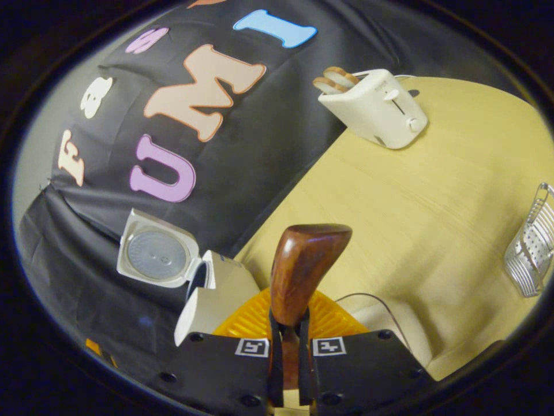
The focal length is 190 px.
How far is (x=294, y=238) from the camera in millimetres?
75

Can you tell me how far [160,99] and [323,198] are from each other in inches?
26.61

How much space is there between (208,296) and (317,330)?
0.24m

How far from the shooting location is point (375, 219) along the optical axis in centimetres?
30.2

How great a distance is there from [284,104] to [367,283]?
614 mm

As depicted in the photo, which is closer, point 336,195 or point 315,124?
point 336,195

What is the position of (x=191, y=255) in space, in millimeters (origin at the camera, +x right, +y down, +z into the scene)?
(-247, 151, 473)

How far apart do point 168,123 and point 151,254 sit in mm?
492

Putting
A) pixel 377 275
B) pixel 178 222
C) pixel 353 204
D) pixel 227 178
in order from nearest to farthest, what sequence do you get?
pixel 377 275, pixel 353 204, pixel 227 178, pixel 178 222

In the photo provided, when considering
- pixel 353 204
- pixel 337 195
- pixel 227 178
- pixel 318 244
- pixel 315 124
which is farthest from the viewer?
pixel 227 178

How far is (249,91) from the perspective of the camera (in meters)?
0.49

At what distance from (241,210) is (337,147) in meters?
0.47

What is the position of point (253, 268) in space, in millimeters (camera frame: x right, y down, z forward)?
(-77, 219, 563)

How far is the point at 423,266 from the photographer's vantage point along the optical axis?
185mm

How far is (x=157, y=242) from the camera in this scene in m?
0.42

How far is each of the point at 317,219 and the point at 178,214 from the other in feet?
1.98

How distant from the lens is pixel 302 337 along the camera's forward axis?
0.07 m

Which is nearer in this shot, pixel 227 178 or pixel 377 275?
pixel 377 275

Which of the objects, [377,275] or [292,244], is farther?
[377,275]

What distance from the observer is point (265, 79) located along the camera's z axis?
0.47 metres

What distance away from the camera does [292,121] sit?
570 mm

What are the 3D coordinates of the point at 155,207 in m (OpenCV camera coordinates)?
(-0.544, -0.008, 0.698)

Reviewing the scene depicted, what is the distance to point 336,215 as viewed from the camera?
0.39 m
